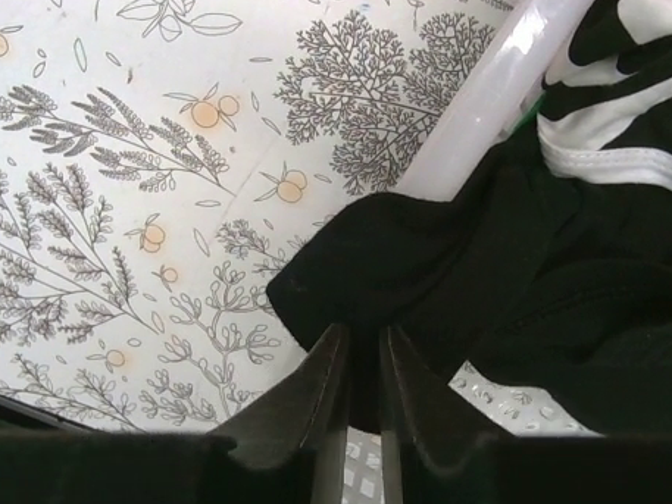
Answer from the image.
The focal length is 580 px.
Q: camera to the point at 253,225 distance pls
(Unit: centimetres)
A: roughly 26.2 cm
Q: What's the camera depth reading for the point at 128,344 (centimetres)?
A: roughly 28.7 cm
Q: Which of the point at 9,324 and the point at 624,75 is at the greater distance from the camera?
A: the point at 9,324
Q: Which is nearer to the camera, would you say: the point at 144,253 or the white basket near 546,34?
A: the white basket near 546,34
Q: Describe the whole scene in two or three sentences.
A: Dark fabric with some white parts is draped over the edge of a pale plastic basket with holes in it. The basket rests on a light surface printed with line drawings of plants and small fruits. A dark gripper reaches in from the bottom of the view, over the fabric.
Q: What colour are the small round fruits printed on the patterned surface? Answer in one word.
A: Orange
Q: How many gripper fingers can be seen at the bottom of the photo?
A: Two fingers
